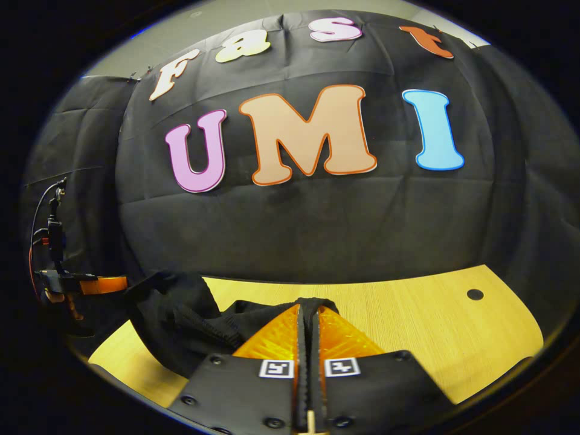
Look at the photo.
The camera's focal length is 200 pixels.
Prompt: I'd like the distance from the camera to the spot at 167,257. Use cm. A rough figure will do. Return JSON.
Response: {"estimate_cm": 75}

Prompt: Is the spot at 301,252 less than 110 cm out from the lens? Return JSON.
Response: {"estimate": true}

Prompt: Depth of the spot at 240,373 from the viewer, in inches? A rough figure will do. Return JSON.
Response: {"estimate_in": 2}

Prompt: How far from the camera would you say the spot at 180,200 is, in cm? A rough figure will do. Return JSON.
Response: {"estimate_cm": 65}

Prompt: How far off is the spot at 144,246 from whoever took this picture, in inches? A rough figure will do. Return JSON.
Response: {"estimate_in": 30}

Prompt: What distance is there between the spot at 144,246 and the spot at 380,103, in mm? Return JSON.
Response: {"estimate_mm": 1121}

